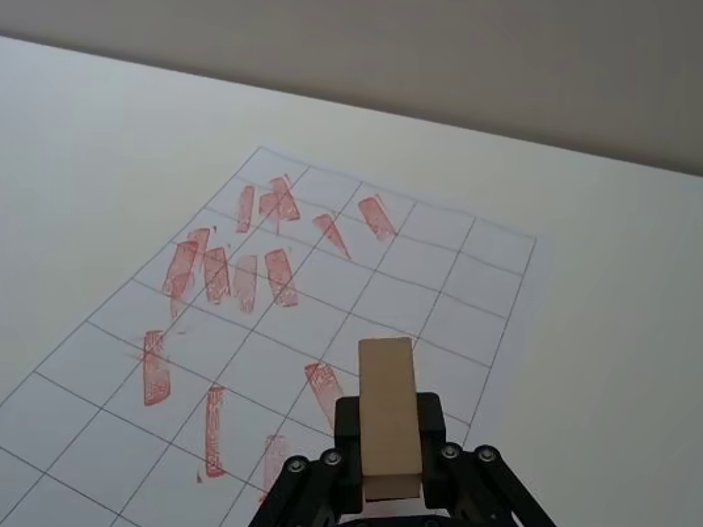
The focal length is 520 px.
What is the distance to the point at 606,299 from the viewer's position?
28.7 centimetres

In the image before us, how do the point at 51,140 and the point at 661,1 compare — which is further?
the point at 51,140

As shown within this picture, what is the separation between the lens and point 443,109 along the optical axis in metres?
0.388

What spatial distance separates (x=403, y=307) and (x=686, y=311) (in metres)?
0.162

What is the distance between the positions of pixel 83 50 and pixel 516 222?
39.6cm

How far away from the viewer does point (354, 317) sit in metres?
0.283

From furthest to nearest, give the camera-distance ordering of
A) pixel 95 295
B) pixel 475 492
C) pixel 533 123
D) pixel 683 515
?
pixel 533 123 > pixel 95 295 > pixel 683 515 > pixel 475 492

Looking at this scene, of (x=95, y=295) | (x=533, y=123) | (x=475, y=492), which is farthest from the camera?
(x=533, y=123)

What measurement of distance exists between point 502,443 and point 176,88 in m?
0.353

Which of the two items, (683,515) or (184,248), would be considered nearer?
(683,515)

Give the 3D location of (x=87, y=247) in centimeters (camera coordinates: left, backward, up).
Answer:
(15.8, -31.5, 1.0)

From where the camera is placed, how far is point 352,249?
31.1 cm

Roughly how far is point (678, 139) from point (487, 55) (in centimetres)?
14.5

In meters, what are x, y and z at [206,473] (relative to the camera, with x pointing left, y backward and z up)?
(0.067, -0.237, -0.097)

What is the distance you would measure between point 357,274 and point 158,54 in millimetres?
280

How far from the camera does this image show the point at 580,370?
26.3cm

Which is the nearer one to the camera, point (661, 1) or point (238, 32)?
point (661, 1)

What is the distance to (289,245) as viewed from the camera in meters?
0.314

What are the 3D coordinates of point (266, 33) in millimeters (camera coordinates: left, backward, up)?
(63, -396, 174)

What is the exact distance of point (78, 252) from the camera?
1.027 feet

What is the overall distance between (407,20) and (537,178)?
141 mm

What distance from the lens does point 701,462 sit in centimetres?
23.4

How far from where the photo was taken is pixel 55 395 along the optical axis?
0.261m
